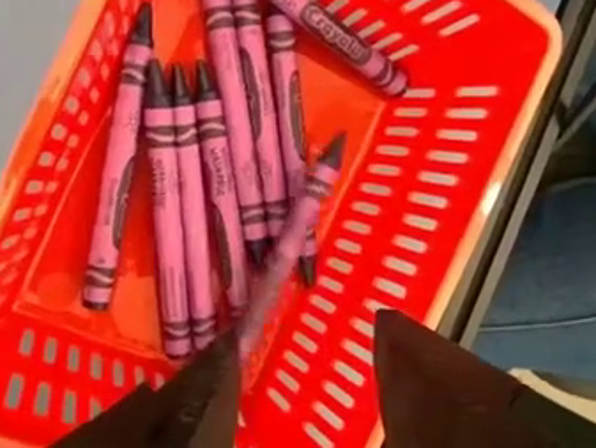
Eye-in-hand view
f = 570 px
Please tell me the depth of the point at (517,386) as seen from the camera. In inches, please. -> Roughly 3.0 in.
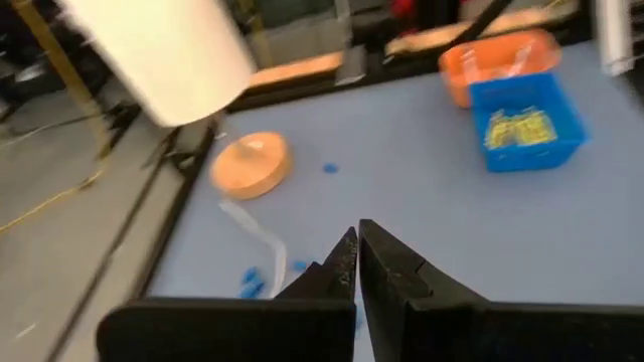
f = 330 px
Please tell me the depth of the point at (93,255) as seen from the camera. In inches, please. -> Roughly 70.8 in.
